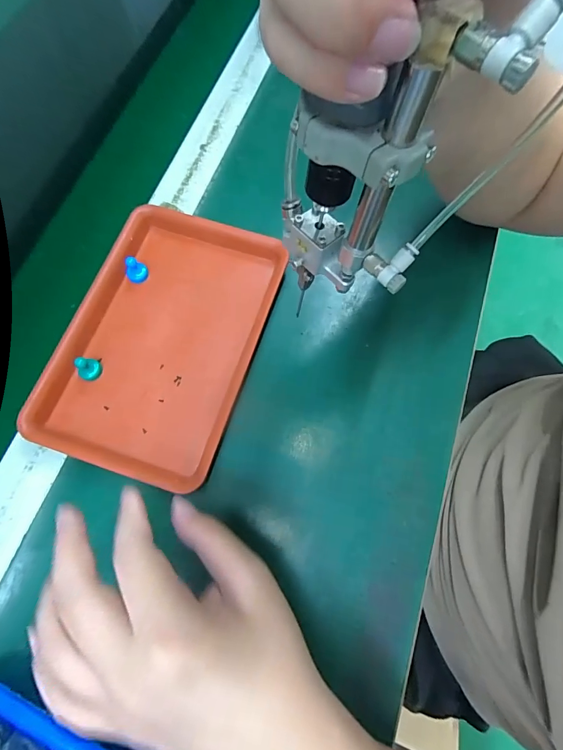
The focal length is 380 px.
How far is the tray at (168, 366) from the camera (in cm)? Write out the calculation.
Edges: (199, 216), (103, 468)
Physical span ≈ 23.7 cm
Span in the image = √((199 - 103)² + (468 - 216)²) = 270 px
Distance = focal length · physical span / span in the image = 380 · 23.7 / 270 = 33.4 cm
